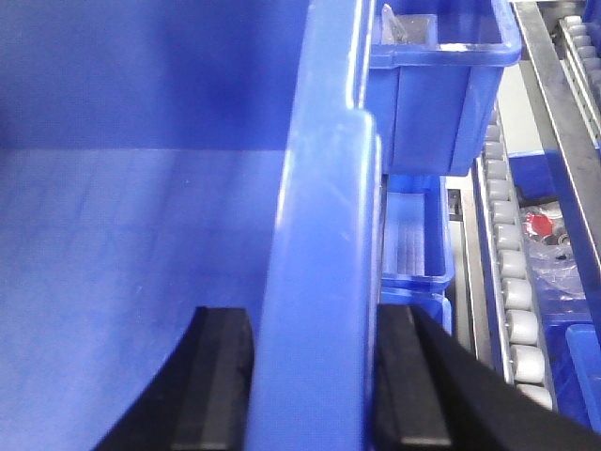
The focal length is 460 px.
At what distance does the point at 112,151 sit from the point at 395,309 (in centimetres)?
28.2

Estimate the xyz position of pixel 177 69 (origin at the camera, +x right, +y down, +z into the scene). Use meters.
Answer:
(-0.070, -0.081, 0.267)

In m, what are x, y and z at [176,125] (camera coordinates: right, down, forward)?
(-0.082, -0.057, 0.308)

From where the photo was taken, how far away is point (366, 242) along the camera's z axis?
0.097m

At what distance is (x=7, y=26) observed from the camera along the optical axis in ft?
0.808

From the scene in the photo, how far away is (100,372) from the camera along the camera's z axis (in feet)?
0.851

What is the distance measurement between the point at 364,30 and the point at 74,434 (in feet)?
0.787

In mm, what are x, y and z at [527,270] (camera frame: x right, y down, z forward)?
(248, 65, 513)

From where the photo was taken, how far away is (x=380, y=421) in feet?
0.266

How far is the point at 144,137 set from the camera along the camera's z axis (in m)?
0.322

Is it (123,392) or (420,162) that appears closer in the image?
(123,392)

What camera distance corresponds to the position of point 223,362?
0.092m

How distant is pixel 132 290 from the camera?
0.288 metres

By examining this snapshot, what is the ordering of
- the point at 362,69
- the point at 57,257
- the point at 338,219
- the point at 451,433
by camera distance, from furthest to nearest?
the point at 57,257 > the point at 362,69 > the point at 338,219 > the point at 451,433

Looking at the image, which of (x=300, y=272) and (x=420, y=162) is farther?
(x=420, y=162)

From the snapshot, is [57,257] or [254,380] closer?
[254,380]

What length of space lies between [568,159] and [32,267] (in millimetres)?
560

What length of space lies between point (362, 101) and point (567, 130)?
22.57 inches

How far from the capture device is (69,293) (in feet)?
0.952

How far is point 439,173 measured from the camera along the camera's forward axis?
0.543m

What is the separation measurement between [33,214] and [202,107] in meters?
0.141

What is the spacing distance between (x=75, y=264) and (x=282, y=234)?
9.70 inches

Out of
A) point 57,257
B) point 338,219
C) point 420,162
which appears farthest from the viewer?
point 420,162
